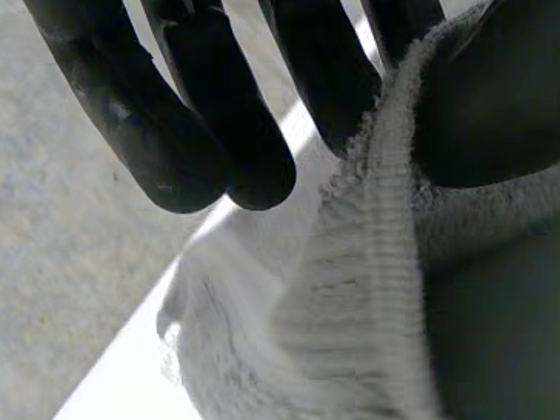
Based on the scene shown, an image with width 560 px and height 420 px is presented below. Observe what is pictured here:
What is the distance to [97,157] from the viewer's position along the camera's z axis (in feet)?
2.07

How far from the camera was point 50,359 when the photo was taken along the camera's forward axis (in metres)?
0.63

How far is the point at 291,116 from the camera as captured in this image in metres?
0.67

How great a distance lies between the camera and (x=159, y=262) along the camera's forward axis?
0.66 m

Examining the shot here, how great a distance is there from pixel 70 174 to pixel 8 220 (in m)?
0.07

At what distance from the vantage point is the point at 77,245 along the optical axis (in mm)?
631

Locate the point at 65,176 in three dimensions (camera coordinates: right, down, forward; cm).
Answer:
(-20.8, -3.3, 62.3)

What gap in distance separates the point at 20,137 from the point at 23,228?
0.09 m

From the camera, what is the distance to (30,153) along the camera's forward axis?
2.008 ft

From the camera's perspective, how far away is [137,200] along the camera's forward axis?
644mm

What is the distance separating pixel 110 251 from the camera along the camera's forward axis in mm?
640

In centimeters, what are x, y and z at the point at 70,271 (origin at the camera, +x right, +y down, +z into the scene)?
(-20.6, 6.2, 63.0)

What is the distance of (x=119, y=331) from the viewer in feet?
2.12

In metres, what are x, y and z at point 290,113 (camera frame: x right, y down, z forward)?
(0.013, -0.108, 0.677)
